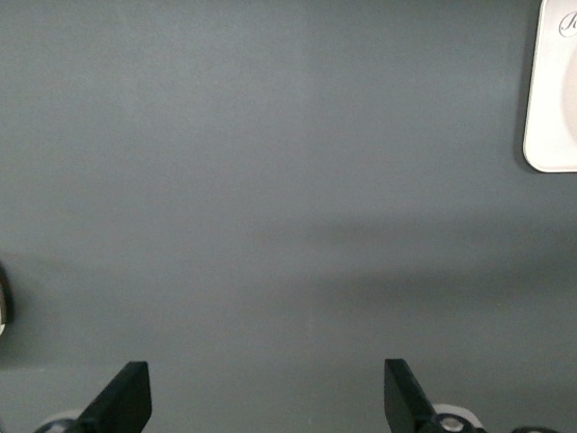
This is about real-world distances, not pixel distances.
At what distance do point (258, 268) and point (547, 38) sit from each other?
44.4 cm

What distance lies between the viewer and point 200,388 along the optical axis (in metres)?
0.567

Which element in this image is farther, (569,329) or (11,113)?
(569,329)

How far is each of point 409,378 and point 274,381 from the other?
47.6 cm

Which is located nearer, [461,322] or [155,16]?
[155,16]

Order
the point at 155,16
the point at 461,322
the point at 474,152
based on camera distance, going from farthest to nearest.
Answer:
the point at 461,322, the point at 474,152, the point at 155,16

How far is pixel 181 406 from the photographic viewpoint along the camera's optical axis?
573mm

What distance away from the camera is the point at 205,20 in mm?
469

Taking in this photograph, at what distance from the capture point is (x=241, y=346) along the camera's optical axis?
1.817ft

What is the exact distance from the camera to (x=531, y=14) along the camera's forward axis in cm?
47.0

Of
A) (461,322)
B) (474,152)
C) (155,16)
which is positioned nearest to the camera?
(155,16)

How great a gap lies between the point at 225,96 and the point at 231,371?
0.370 m

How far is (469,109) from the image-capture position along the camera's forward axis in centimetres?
49.1

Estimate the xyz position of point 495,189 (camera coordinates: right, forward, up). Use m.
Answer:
(0.265, 0.511, 0.034)

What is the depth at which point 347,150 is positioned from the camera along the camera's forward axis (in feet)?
1.640

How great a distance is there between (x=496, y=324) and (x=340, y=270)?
0.236m

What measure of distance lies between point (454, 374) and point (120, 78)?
0.591m

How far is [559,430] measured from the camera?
58.6 cm

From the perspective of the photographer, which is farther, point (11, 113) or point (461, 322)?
point (461, 322)

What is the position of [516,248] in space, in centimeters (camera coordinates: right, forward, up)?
(30.4, 52.7, -4.3)

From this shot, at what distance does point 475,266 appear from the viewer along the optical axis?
0.532 metres

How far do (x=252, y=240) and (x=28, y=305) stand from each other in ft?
1.046

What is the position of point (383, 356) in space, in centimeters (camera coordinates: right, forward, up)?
(13.4, 55.8, -19.8)
